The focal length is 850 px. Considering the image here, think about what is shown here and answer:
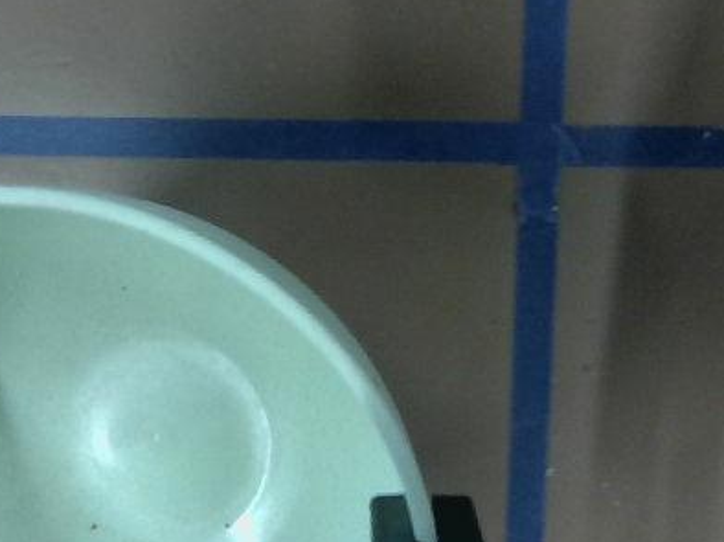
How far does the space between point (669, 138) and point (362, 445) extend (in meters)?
0.099

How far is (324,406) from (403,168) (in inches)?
2.37

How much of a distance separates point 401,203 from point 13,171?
9.9 centimetres

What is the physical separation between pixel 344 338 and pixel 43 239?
63mm

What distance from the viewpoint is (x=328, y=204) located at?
208mm

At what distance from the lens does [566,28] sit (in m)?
0.193

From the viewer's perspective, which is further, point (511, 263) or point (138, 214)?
point (511, 263)

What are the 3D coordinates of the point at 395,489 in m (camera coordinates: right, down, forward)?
(0.007, 0.043, 0.169)

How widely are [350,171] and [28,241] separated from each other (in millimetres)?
75

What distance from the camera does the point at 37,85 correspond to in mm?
209

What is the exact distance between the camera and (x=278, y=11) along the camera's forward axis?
19.8 cm

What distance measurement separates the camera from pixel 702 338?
20.8cm

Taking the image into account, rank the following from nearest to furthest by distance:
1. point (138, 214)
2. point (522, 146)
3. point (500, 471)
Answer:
point (138, 214) < point (522, 146) < point (500, 471)

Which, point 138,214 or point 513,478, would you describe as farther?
point 513,478

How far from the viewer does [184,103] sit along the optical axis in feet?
0.676

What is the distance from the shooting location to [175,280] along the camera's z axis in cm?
18.3

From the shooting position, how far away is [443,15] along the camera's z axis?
195 mm

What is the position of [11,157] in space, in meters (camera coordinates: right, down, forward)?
(-0.088, -0.029, 0.214)

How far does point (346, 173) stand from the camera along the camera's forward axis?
8.09 inches

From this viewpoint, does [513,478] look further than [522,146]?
Yes

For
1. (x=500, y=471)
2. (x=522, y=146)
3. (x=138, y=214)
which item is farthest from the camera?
(x=500, y=471)

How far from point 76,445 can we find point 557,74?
0.471ft

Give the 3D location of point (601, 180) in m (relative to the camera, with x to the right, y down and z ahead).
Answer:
(0.056, -0.021, 0.200)
